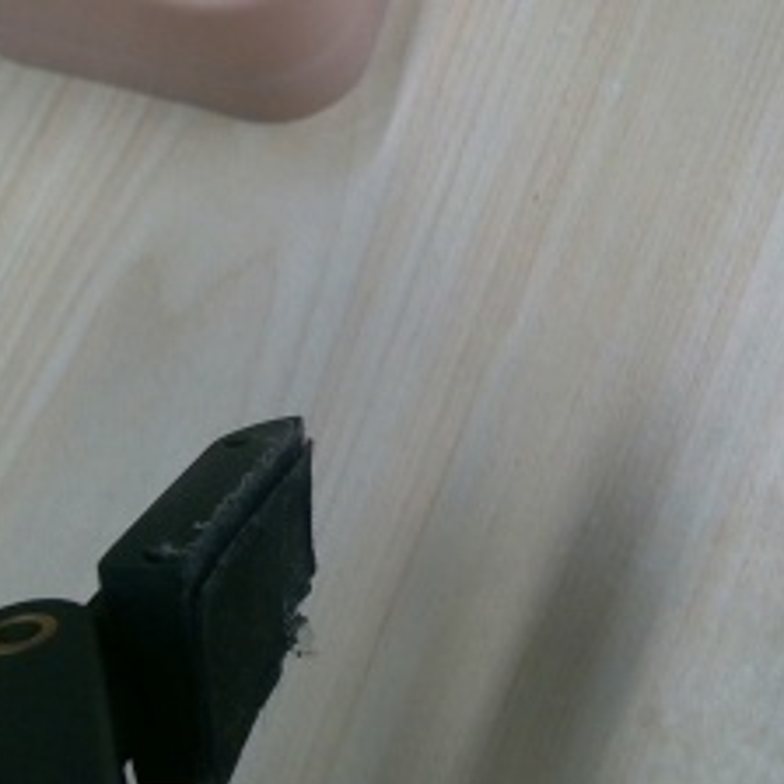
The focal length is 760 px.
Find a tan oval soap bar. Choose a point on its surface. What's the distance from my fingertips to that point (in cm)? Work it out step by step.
Where the fingertips would meet: at (558, 470), depth ≈ 11.4 cm
Tan oval soap bar: at (260, 61), depth ≈ 13.3 cm
Ahead = object depth - fingertip depth = 13.3 - 11.4 = 1.9 cm
Right of the fingertips ≈ -5.1 cm
Down from the fingertips ≈ -7.1 cm
Straight-line distance = √(ahead² + right² + down²) = √(1.9² + (-5.1)² + (-7.1)²) = 8.9 cm
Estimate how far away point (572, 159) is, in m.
0.150
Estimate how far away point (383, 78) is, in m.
0.152
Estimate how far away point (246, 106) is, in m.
0.146
